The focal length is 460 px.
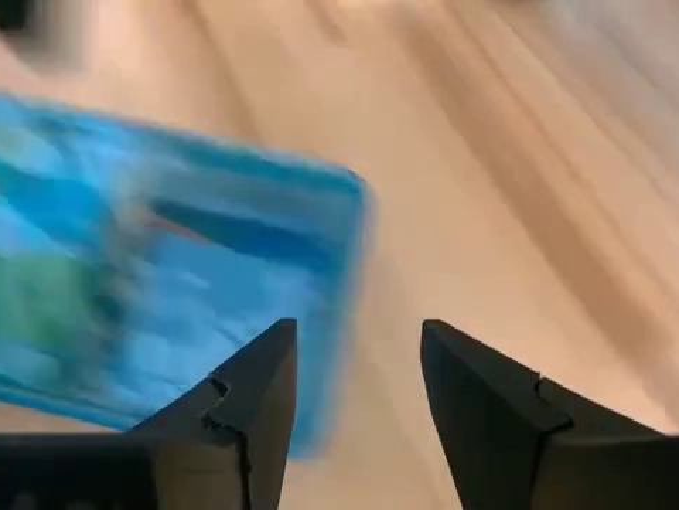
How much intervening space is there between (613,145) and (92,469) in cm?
33.1

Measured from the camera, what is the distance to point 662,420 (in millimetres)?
221

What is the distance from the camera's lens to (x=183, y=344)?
7.70 inches

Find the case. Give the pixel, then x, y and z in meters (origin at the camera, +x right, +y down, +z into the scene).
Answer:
(115, 255), at (-0.099, 0.000, 0.197)

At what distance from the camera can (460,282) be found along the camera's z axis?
24.3 cm

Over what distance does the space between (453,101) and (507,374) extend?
255 mm

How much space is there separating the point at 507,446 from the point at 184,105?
274mm

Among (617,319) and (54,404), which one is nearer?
(54,404)

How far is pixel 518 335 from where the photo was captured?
0.234m

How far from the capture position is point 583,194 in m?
0.274

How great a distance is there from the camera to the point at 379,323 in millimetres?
230

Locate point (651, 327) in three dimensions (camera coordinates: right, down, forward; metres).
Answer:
(0.160, 0.037, 0.241)

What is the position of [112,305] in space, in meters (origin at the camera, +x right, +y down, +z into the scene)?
(-0.098, 0.022, 0.192)

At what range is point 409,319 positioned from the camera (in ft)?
0.764

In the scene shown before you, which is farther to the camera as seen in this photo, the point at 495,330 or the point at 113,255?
the point at 495,330

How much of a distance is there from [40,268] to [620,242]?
0.956 ft

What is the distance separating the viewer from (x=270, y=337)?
0.303 feet

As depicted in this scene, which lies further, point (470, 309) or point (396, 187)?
point (396, 187)
